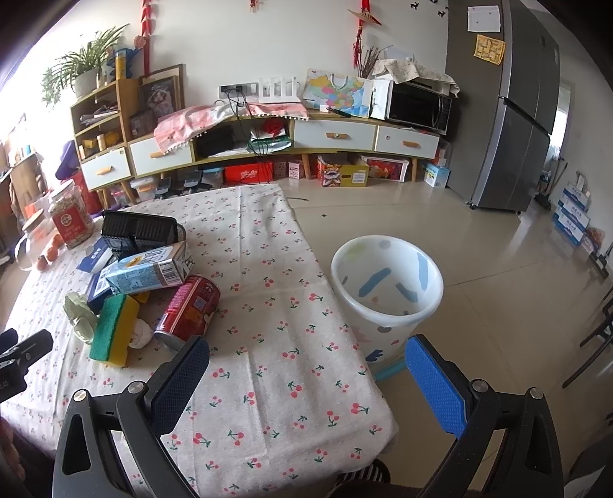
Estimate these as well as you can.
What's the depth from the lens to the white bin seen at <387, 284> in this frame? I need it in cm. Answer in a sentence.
Measured from the camera, the white bin seen at <387, 284> is 48.3 centimetres away.

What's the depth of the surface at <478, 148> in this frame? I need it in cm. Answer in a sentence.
Measured from the camera, the surface at <478, 148> is 106.0 centimetres away.

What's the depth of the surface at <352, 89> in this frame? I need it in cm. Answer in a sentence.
Measured from the camera, the surface at <352, 89> is 111.5 centimetres away.

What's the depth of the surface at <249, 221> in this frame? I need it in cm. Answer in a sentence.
Measured from the camera, the surface at <249, 221> is 41.9 centimetres away.

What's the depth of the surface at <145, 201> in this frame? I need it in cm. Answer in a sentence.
Measured from the camera, the surface at <145, 201> is 116.8 centimetres away.

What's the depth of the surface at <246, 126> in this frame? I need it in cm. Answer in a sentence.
Measured from the camera, the surface at <246, 126> is 113.5 centimetres away.

